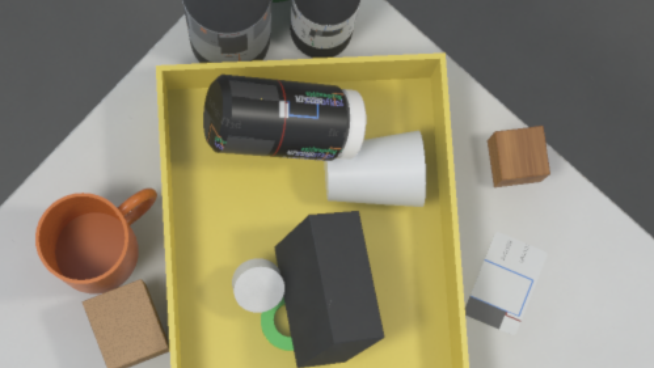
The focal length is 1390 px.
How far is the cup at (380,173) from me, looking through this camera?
approximately 1.25 metres
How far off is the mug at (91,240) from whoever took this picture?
approximately 1.29 metres
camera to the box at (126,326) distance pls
approximately 1.22 metres
